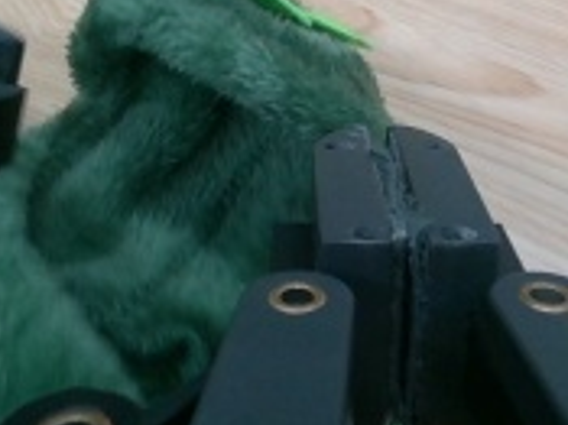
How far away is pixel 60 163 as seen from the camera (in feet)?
0.545

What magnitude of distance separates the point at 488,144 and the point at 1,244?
11.5cm

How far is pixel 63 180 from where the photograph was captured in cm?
16.3

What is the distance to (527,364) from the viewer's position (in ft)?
0.211

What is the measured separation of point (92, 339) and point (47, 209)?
4.5 centimetres

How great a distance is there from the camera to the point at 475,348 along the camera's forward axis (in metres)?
0.079

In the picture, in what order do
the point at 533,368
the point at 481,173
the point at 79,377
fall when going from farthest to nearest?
1. the point at 481,173
2. the point at 79,377
3. the point at 533,368

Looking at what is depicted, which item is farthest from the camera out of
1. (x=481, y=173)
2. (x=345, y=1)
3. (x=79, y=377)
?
(x=345, y=1)

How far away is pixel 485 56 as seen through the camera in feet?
0.614

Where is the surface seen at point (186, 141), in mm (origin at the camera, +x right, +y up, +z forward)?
(-20, 15, 148)

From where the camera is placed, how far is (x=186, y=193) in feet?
0.482

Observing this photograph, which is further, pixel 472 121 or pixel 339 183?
pixel 472 121

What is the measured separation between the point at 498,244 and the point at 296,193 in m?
0.057

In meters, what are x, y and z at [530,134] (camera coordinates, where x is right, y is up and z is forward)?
(0.062, 0.020, 0.173)

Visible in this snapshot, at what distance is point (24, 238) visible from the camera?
0.509 feet

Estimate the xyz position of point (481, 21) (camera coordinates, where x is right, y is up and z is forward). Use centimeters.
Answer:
(5.6, 5.4, 19.3)

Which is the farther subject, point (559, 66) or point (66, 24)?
point (66, 24)

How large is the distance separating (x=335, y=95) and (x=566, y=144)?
6.6 cm

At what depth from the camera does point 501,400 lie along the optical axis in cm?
7.3

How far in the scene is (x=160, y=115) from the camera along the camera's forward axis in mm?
149

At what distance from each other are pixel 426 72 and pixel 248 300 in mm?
131

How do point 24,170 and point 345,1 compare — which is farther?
point 345,1
